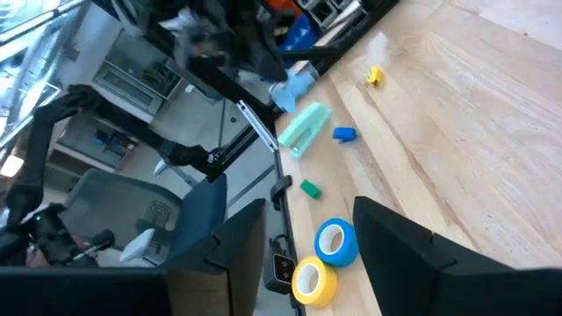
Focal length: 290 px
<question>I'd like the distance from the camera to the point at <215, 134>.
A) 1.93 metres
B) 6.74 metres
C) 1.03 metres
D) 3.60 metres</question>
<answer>D) 3.60 metres</answer>
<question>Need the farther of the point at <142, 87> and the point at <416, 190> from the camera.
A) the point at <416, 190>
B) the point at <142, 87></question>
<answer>B) the point at <142, 87></answer>
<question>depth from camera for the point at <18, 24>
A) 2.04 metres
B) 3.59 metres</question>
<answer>B) 3.59 metres</answer>
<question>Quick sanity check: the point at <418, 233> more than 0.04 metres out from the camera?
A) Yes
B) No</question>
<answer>A) Yes</answer>
